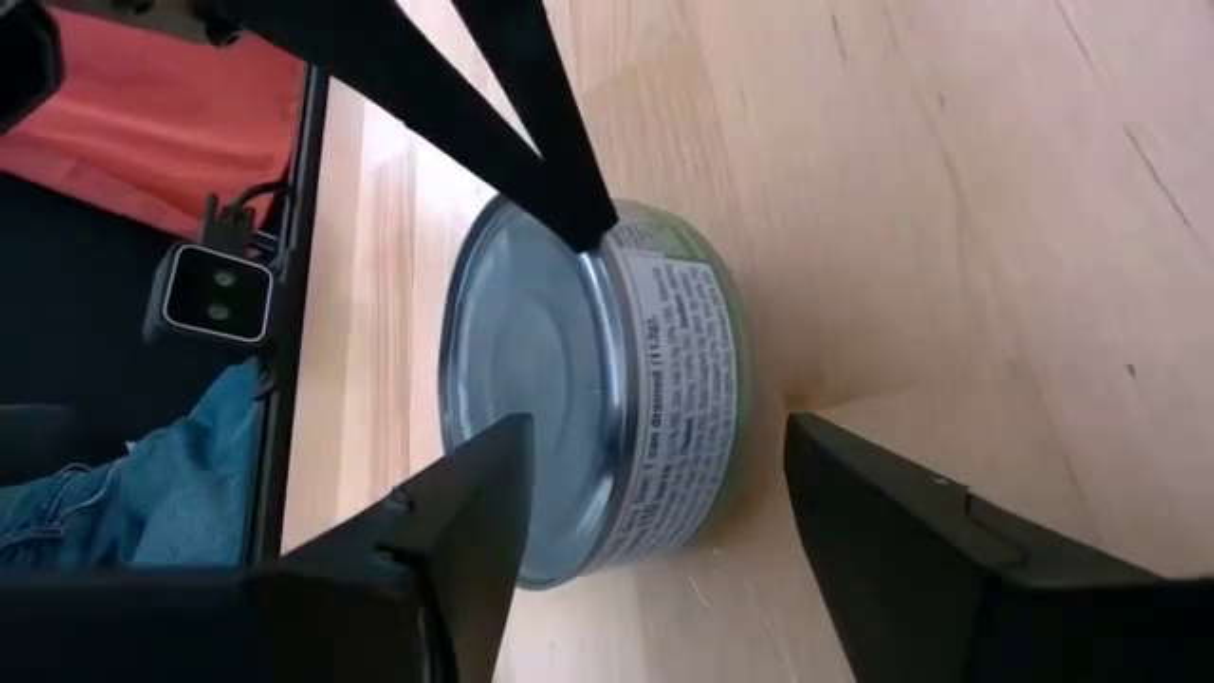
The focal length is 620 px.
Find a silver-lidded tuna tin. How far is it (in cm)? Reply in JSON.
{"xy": [592, 338], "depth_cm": 11.0}
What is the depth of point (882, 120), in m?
0.144
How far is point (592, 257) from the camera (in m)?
0.112
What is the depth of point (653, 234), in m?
0.121
